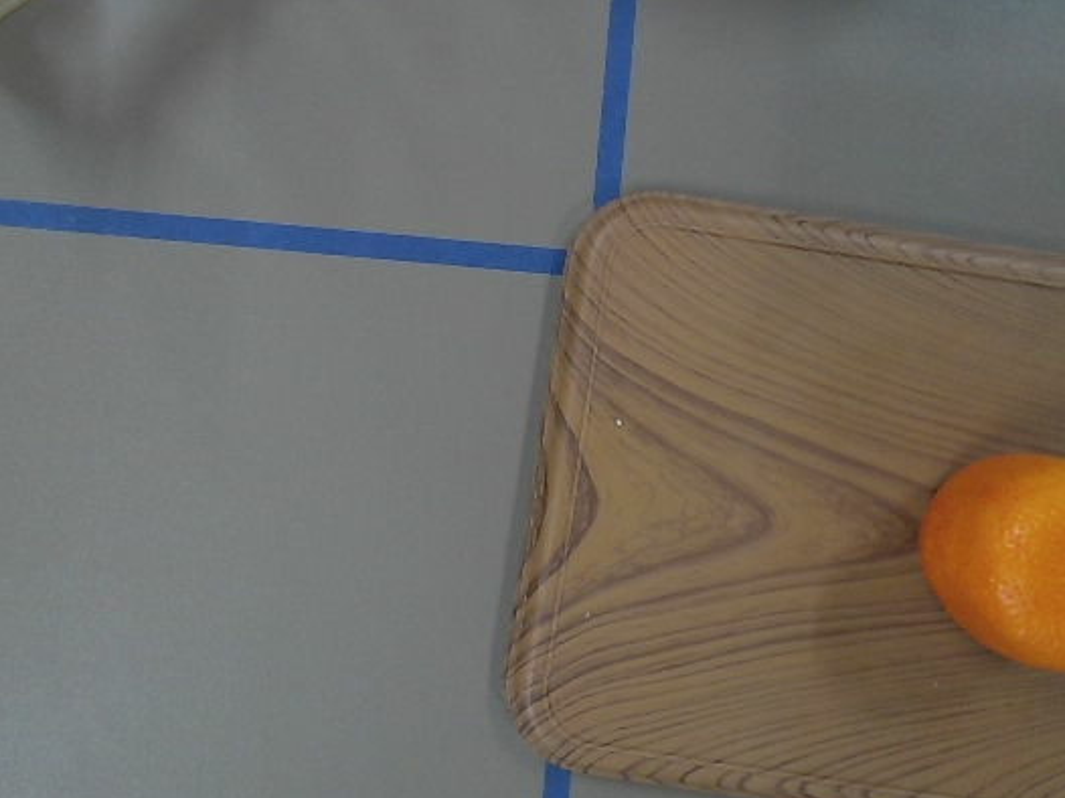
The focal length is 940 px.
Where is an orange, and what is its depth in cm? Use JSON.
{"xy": [1017, 560], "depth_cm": 29.9}
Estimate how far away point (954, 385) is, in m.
0.351
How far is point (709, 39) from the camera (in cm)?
36.2
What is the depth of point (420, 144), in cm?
36.0
